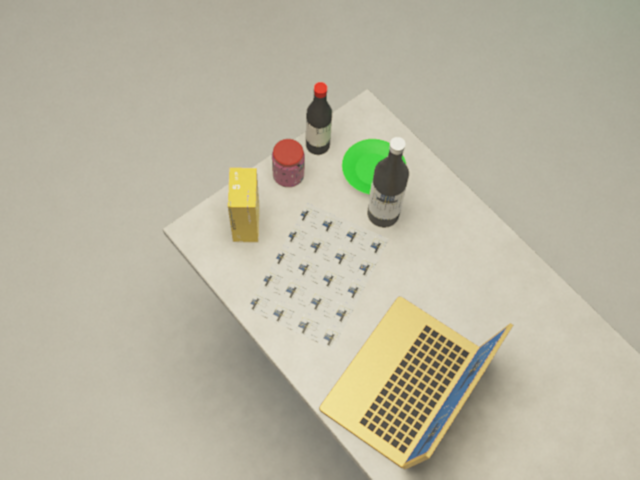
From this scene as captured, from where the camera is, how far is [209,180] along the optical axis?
2806 mm

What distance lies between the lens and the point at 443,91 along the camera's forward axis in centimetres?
299.2

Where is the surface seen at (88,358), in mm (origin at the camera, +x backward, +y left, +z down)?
(-2527, 696, 356)

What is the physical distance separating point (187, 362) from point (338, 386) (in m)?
0.89

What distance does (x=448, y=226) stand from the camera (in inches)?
76.56

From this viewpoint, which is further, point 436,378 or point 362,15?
point 362,15

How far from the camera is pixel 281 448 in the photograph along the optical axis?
2.43 meters

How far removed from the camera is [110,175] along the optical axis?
2.80 meters

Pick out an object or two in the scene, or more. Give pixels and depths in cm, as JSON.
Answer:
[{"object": "jar", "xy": [288, 163], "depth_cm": 188.3}, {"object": "bottle", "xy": [388, 186], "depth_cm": 176.9}]

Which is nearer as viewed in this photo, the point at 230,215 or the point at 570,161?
the point at 230,215

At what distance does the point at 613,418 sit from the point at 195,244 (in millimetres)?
979

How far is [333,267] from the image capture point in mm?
1891

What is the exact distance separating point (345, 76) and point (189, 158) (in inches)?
25.12

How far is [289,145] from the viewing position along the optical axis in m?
1.90

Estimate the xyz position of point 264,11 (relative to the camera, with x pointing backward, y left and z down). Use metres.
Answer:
(-3.127, 0.206, -0.850)

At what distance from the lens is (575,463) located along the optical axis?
171.6cm

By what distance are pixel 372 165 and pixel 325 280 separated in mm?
318
